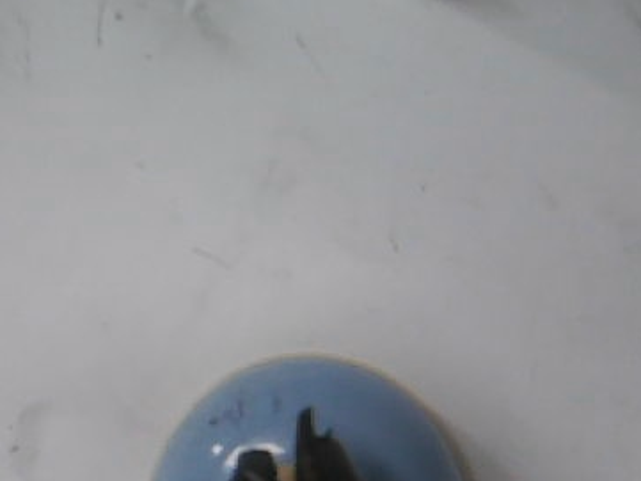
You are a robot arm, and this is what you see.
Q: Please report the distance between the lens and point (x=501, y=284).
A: 7.5 in
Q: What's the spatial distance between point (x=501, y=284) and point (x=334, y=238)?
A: 1.5 in
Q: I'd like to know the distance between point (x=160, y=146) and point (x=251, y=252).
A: 1.3 in
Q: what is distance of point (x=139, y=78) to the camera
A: 8.0 in
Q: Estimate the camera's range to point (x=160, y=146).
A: 7.8 in
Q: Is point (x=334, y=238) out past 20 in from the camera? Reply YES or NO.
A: NO
